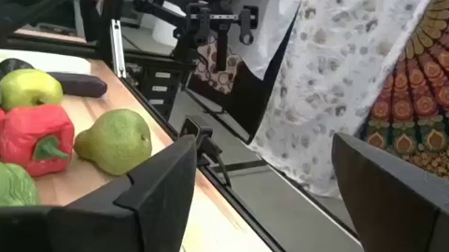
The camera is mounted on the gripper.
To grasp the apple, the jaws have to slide left.
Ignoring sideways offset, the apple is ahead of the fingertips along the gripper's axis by 27 centimetres.
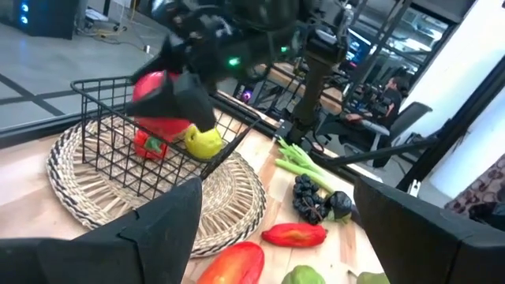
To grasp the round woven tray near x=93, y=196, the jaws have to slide left.
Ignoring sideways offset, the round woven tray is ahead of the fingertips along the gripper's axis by 21 centimetres.
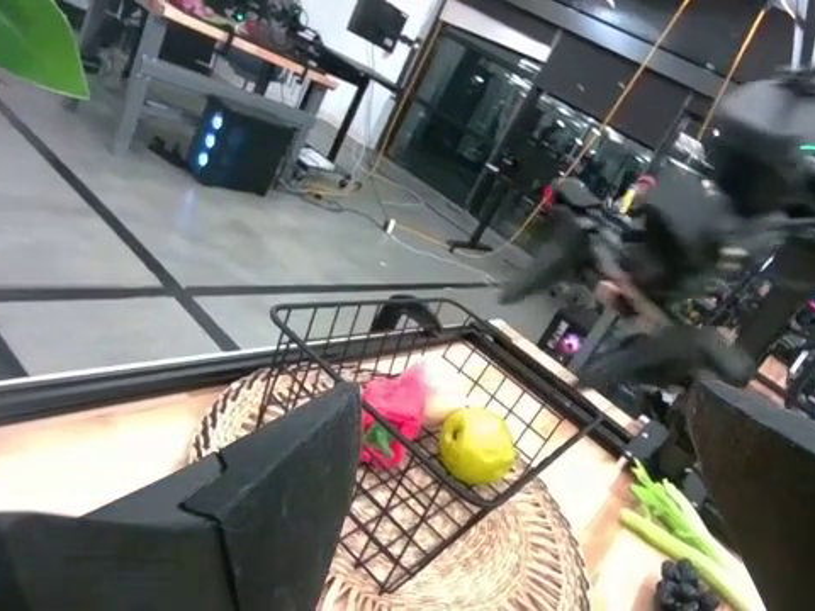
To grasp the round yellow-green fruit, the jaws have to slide left.
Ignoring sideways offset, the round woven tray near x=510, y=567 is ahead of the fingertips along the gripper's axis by 28 centimetres.
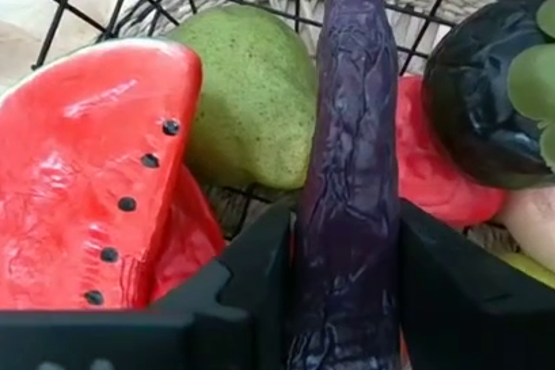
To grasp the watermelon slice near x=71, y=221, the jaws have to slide left.
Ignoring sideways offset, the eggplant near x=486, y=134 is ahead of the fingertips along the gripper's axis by 3 centimetres.
